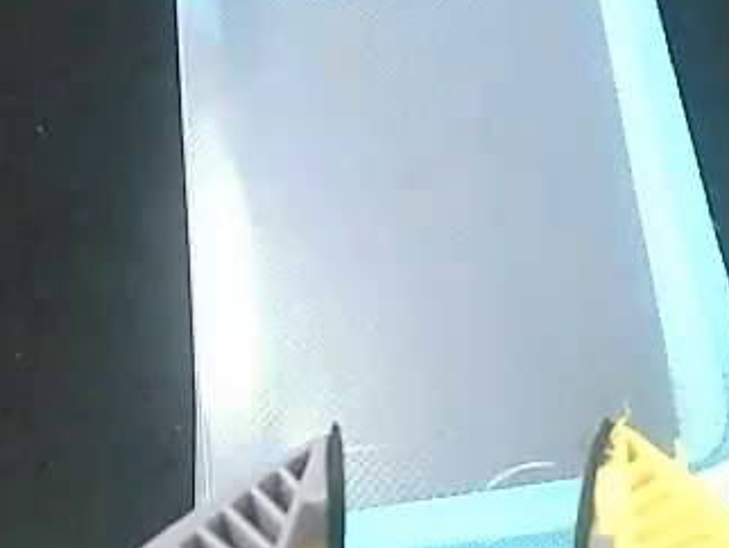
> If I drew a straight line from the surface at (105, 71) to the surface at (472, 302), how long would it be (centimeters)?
12.9 cm or so.
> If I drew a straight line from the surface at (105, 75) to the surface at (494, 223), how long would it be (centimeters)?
12.2 cm or so.
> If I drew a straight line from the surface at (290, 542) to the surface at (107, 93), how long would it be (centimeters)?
21.0 cm or so.
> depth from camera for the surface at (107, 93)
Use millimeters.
Estimated at 296 mm.
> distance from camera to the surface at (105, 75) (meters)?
Roughly 0.299 m.
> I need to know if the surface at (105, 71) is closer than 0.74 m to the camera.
yes
